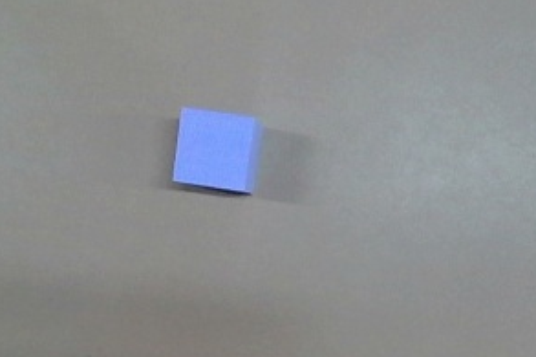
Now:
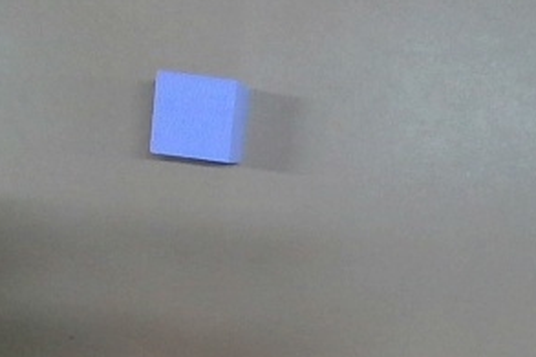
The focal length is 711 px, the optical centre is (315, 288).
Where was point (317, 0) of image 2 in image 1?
[326, 49]
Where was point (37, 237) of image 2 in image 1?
[61, 259]
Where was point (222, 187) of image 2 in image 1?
[235, 216]
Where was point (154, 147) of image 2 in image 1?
[176, 177]
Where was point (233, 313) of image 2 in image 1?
[242, 334]
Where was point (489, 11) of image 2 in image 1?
[481, 62]
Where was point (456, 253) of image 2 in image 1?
[451, 280]
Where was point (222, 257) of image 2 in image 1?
[234, 281]
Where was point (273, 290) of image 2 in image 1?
[281, 312]
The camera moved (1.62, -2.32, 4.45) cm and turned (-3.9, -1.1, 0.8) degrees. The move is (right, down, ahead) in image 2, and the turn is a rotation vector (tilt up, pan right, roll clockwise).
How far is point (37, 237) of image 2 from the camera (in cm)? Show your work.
Same point in image 1: (61, 259)
Lens distortion: small
With the camera's turn undone = (61, 259) rotated by (3.9, 1.1, -0.8) degrees = (74, 214)
Parallax in x = 74 - 37 = 37 px
Pixels from centre = 74 - 315 = -241 px
Depth = (focal length * move right - pixels from centre * move ahead) / parallax = (711 * 1.62 - (-241) * 4.45) / 37 = (1151.82 - (-1072.45)) / 37 = 2224.27 / 37 = 60.1 cm
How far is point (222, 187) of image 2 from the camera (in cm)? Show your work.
Same point in image 1: (235, 216)
Lens distortion: small
With the camera's turn undone = (235, 216) rotated by (3.9, 1.1, -0.8) degrees = (247, 168)
Parallax in x = 247 - 222 = 25 px
Pixels from centre = 247 - 315 = -68 px
Depth = (focal length * move right - pixels from centre * move ahead) / parallax = (711 * 1.62 - (-68) * 4.45) / 25 = (1151.82 - (-302.6)) / 25 = 1454.42 / 25 = 58.2 cm
